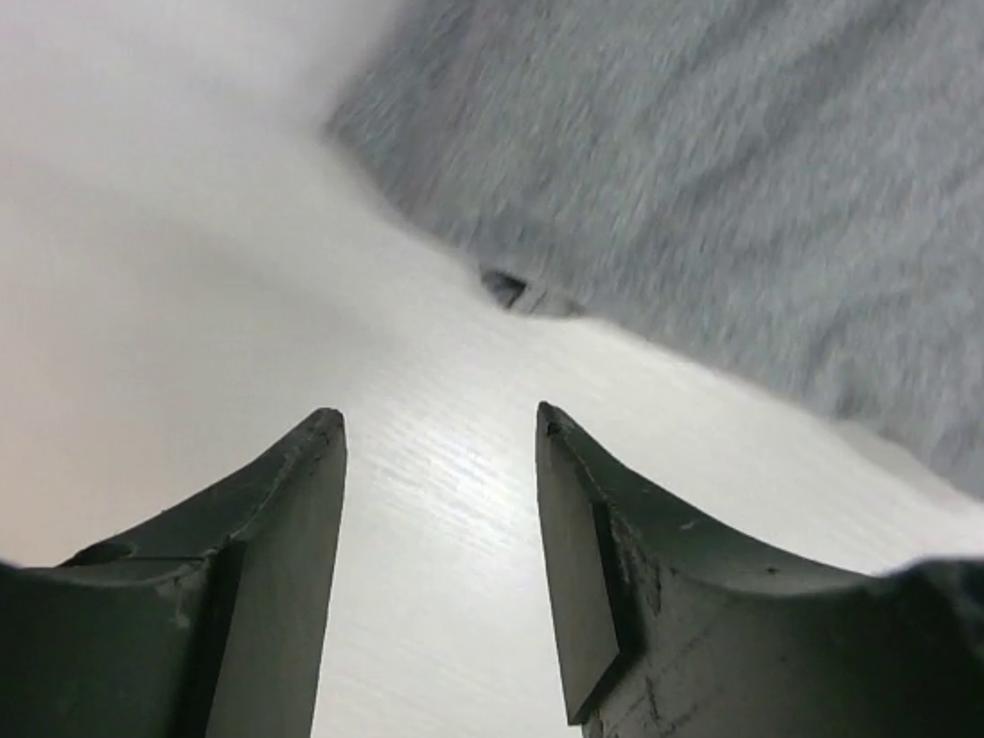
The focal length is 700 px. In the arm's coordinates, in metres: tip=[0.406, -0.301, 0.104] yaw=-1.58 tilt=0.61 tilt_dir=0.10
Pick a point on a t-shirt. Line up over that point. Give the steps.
T-shirt: pixel (711, 139)
Going straight down, the gripper lands at: (458, 330)
Offset right in the image ≈ 0.073 m
Offset up in the image ≈ 0.059 m
Image right, in the arm's axes = (cos(yaw), sin(yaw)) = (cos(-1.58), sin(-1.58)) = (-0.009, -1.000)
Image up, in the arm's axes = (-sin(yaw), cos(yaw)) = (1.000, -0.009)
Move = offset right × image right + offset up × image up = 0.073 × (-0.009, -1.000) + 0.059 × (1.000, -0.009) = (0.058, -0.074) m
New position = tip + move = (0.406, -0.301) + (0.058, -0.074) = (0.464, -0.375) m
Distance to move = √(0.058² + (-0.074)²) = 0.094 m
Lined up before the move (within 0.02 m)? 0.094 ≥ 0.02, so no
